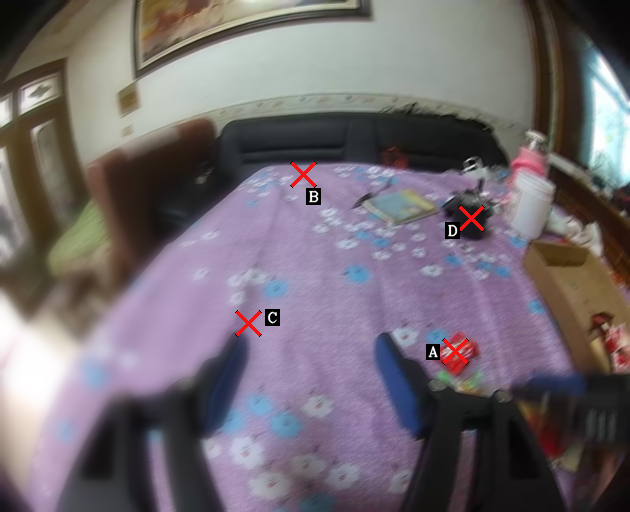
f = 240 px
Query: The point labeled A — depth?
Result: about 0.164 meters
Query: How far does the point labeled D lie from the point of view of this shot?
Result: about 0.284 meters
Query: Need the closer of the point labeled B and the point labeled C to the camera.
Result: the point labeled C
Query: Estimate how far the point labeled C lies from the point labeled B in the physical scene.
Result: about 0.405 meters
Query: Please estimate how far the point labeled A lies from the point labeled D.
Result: about 0.214 meters
